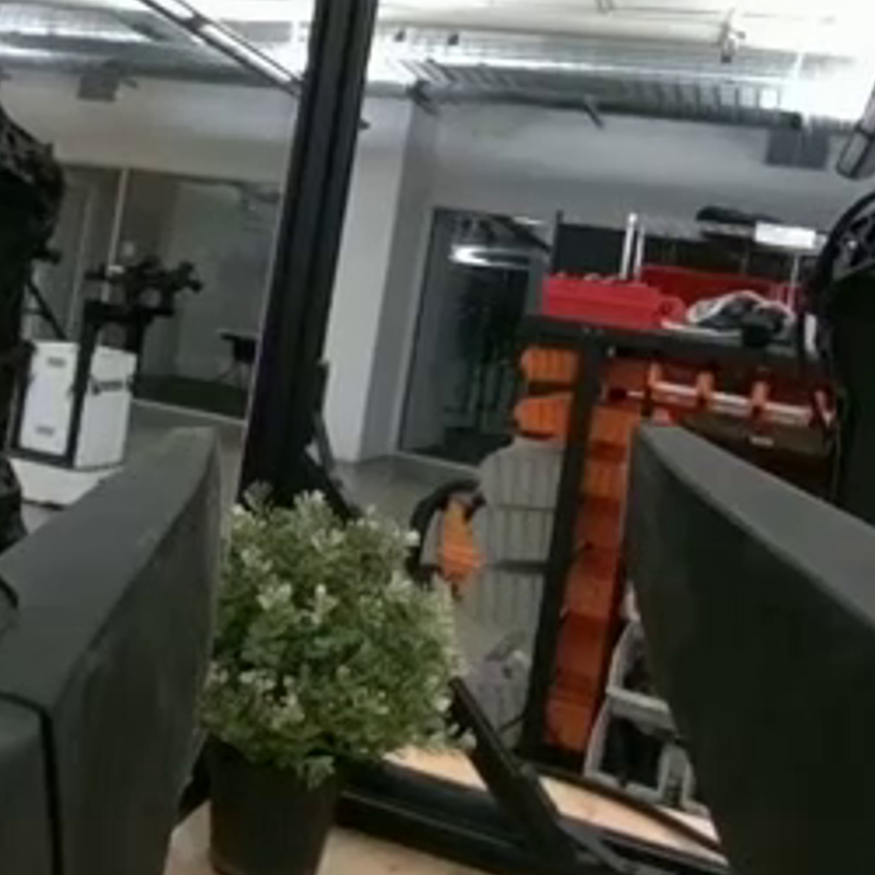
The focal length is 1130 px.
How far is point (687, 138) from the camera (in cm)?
539.2
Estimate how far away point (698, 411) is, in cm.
236.8
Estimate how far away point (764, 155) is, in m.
5.327
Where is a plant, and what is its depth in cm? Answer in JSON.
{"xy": [330, 642], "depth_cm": 58.5}
